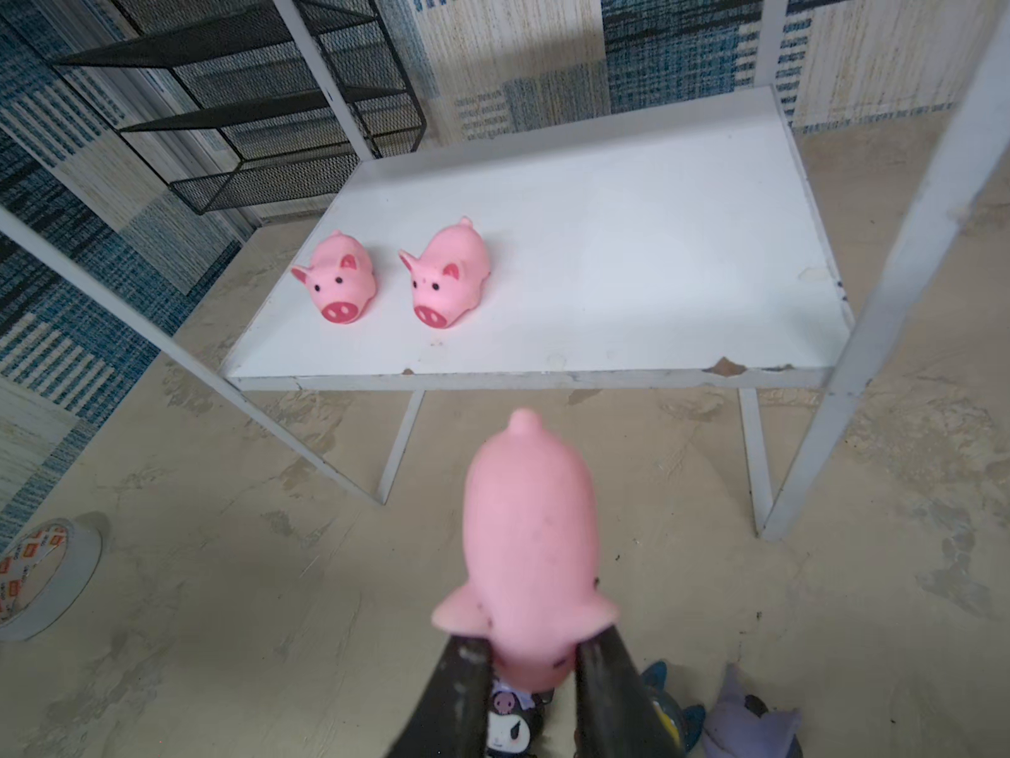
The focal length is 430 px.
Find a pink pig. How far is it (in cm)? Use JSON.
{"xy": [527, 601], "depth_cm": 7.5}
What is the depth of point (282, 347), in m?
0.224
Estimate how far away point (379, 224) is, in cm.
27.2
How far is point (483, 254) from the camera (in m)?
0.200
